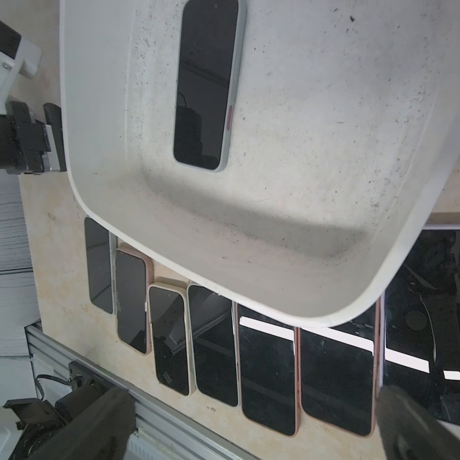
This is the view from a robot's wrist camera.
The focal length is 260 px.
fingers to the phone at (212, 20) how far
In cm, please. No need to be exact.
Distance is 30 centimetres.
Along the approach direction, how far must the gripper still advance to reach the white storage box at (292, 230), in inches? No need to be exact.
About 7 inches.
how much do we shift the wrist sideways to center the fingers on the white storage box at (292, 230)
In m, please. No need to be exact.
0.03 metres to the right.
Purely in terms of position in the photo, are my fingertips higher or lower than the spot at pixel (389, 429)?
The fingertips are higher in the photo.
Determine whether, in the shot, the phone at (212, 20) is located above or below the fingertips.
The phone at (212, 20) appears above the fingertips in the shot.
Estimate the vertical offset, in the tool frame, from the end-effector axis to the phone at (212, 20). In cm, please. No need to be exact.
You'd move 15 centimetres up.
